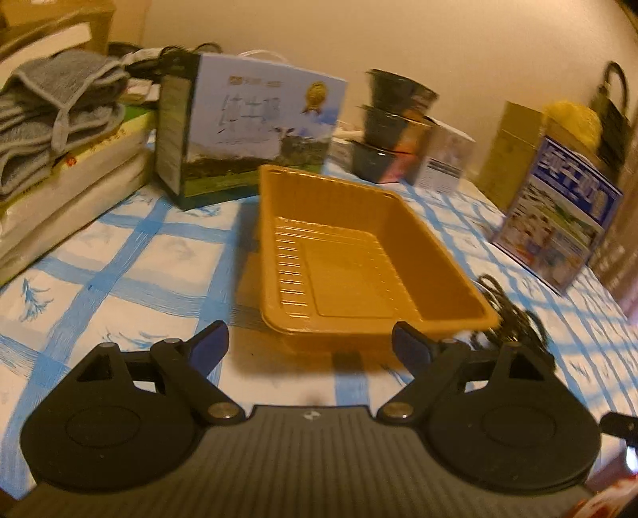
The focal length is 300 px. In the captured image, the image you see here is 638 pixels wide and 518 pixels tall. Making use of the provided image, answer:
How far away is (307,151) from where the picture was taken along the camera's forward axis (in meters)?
0.475

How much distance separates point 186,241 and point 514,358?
1.053 ft

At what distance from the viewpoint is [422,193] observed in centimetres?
71.7

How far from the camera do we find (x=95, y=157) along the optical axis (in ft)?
0.859

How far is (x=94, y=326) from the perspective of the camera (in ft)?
0.613

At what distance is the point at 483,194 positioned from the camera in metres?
1.020

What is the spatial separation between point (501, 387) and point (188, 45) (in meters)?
1.451

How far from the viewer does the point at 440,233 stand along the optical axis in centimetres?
53.0

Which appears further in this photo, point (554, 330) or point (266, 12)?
point (266, 12)

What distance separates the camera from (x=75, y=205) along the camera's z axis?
0.835 ft

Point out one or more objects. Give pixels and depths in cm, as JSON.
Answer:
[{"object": "light-blue milk carton box", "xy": [247, 131], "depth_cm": 36.6}, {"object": "empty orange plastic tray", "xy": [350, 254], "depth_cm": 38.3}]

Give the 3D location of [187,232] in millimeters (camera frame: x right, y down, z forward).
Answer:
(-145, -24, 329)

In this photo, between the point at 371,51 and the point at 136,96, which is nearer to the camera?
the point at 136,96

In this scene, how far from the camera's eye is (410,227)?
1.243 ft

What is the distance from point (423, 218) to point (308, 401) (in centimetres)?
47.3

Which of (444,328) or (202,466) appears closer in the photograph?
(202,466)

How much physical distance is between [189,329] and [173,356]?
0.507ft

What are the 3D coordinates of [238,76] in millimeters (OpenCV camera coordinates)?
(-86, -211, 305)
